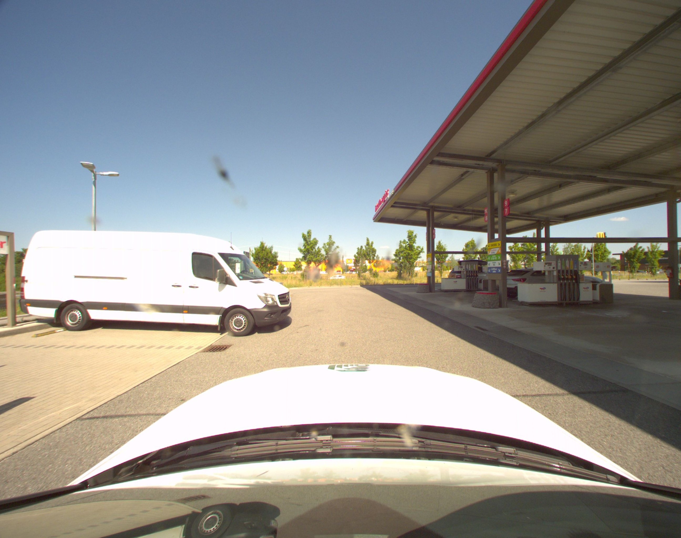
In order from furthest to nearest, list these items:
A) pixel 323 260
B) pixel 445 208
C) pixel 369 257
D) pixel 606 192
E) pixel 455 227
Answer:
pixel 323 260, pixel 369 257, pixel 455 227, pixel 445 208, pixel 606 192

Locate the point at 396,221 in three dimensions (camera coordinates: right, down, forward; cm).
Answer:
(455, -405, 2259)

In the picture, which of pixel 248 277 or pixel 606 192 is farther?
pixel 606 192

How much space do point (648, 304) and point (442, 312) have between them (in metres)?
8.12

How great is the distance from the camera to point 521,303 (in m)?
10.3

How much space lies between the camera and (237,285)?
6.29 meters

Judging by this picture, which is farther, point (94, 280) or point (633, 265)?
point (633, 265)

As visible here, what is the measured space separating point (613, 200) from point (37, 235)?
24.1m

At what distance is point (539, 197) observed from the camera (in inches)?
570

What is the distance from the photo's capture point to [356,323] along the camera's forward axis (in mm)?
7619

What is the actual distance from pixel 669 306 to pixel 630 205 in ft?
24.4

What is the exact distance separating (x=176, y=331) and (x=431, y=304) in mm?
9320

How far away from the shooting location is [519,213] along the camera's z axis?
17221 mm

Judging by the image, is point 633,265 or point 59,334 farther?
point 633,265

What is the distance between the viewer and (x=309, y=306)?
445 inches

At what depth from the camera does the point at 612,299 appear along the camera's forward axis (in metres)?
11.4

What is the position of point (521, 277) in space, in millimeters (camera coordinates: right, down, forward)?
(8133, 438, 11730)

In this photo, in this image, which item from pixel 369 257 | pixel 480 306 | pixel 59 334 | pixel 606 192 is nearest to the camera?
pixel 59 334

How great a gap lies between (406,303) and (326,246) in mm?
23635

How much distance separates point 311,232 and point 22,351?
2691cm

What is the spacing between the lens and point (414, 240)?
31.5m

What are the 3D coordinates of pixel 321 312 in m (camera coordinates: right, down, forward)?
(-0.91, 1.65, 9.56)

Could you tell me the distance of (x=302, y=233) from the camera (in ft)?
99.4
